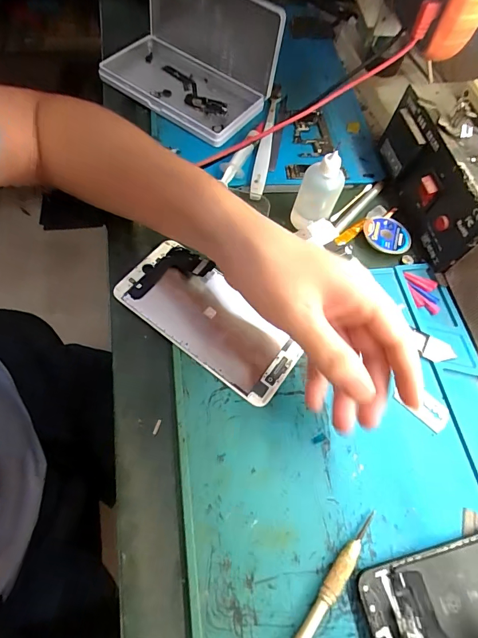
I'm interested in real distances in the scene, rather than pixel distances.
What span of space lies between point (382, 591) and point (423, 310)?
0.689ft

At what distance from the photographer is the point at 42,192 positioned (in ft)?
3.783

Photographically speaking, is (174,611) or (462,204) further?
(462,204)

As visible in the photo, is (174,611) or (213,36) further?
(213,36)

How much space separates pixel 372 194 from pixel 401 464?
0.257 metres

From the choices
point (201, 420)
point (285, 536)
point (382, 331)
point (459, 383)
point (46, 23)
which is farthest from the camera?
point (46, 23)

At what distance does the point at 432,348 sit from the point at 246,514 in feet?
0.640

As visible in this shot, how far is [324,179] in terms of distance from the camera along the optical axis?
1.055 ft

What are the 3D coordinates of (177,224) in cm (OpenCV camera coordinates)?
(-4.5, -6.8, 27.5)

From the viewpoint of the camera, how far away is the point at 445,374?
321mm

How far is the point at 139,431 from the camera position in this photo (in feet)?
0.920

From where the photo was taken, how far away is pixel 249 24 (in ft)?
1.270

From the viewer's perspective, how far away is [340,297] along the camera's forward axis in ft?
0.730

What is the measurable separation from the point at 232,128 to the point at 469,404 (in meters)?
0.345

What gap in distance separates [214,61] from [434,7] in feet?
0.941

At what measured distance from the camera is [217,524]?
0.260 metres

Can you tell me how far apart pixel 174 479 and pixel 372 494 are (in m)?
0.136

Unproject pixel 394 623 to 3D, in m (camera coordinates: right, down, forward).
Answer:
(0.091, 0.178, 0.245)

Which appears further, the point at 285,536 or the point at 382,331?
the point at 285,536

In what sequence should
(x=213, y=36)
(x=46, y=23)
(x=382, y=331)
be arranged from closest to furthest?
(x=382, y=331)
(x=213, y=36)
(x=46, y=23)

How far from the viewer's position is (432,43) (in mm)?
272

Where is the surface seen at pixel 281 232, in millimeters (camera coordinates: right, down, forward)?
(25, -53, 232)

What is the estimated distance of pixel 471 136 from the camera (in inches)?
12.56
